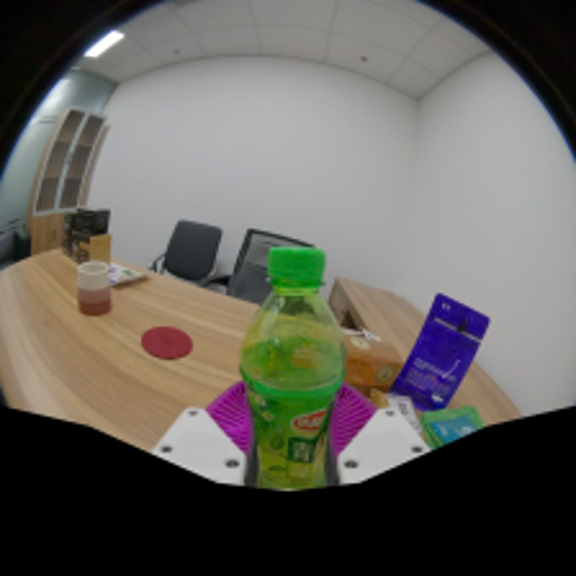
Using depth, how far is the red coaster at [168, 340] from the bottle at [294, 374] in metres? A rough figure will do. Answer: 0.31 meters.
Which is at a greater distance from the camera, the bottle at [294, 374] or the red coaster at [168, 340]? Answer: The red coaster.
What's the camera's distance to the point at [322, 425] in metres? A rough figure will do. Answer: 0.10 meters.
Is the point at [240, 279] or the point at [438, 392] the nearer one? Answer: The point at [438, 392].
